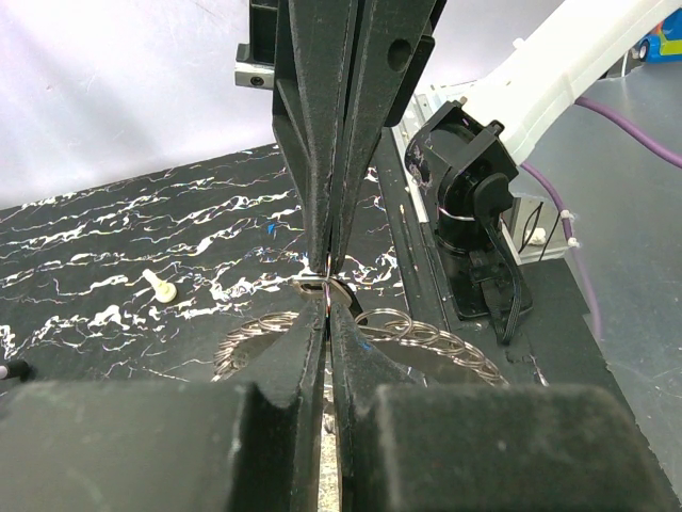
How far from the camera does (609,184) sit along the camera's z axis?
46.2cm

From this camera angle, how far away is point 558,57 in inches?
12.28

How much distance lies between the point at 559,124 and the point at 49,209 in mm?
759

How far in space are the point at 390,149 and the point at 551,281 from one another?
0.280m

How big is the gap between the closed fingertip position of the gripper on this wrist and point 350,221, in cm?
3.3

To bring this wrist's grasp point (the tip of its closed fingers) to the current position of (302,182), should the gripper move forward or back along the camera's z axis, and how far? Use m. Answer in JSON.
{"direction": "forward", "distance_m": 0.028}

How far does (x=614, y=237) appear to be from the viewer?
0.420 m

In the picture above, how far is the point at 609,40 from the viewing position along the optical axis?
0.991 feet

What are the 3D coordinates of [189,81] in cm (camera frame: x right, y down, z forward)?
(-20.0, -24.6, 57.4)

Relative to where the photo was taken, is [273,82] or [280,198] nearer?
[273,82]

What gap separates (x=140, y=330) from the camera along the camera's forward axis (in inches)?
18.55

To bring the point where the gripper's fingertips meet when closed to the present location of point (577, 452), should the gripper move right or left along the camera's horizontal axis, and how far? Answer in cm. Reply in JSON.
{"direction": "right", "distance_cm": 2.0}

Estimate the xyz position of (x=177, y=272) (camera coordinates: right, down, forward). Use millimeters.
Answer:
(-192, 16, 513)

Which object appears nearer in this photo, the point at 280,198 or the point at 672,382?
the point at 672,382

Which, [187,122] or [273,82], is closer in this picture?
[273,82]

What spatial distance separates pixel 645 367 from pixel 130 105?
2.229ft

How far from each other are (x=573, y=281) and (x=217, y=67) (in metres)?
0.507

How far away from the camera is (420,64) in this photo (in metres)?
0.168

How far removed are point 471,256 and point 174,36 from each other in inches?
17.88

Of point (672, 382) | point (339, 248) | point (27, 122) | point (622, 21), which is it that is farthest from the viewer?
point (27, 122)

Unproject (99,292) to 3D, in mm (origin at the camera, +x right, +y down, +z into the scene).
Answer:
(-294, 42, 521)

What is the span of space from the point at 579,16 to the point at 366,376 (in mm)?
353

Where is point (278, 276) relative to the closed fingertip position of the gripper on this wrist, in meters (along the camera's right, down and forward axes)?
(-0.060, 0.002, 0.328)

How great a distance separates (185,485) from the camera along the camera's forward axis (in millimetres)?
32

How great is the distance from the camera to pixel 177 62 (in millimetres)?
551

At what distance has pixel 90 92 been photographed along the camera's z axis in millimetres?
572

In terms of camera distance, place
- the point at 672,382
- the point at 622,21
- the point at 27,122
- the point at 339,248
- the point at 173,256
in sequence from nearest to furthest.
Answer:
the point at 339,248 < the point at 622,21 < the point at 672,382 < the point at 173,256 < the point at 27,122
